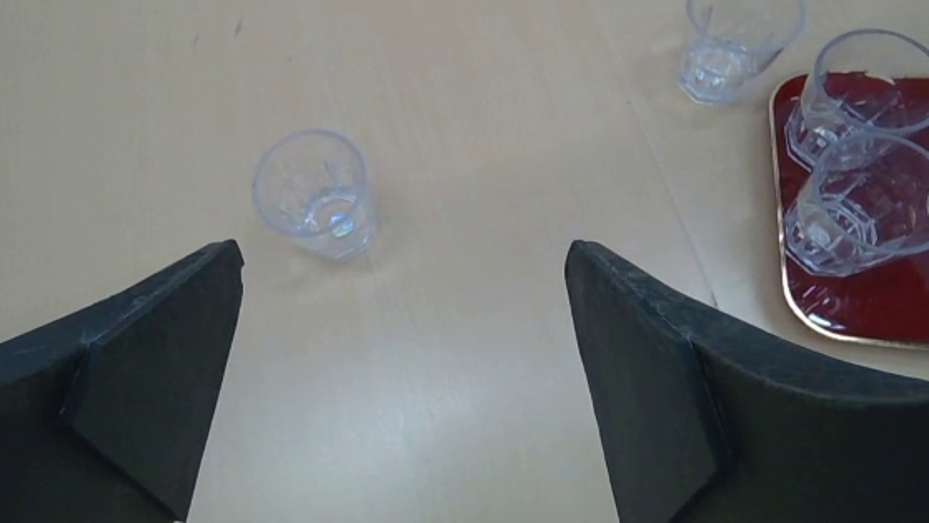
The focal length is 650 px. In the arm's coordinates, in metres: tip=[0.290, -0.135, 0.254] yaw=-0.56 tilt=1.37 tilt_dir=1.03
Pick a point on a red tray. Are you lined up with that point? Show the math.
Red tray: pixel (899, 302)
Going straight down, the gripper lands at: (470, 411)
Gap right in the picture ≈ 0.237 m
Gap up in the picture ≈ 0.049 m
Picture right, in the arm's axes = (cos(yaw), sin(yaw)) = (cos(-0.56), sin(-0.56)) = (0.847, -0.531)
Picture up, in the arm's axes = (-sin(yaw), cos(yaw)) = (0.531, 0.847)
Move = gap right × picture right + gap up × picture up = 0.237 × (0.847, -0.531) + 0.049 × (0.531, 0.847) = (0.227, -0.084) m
Goal = tip + move = (0.290, -0.135) + (0.227, -0.084) = (0.517, -0.219) m
Distance to move = √(0.227² + (-0.084)²) = 0.242 m
Lined up (within 0.02 m)? 0.242 ≥ 0.02, so no
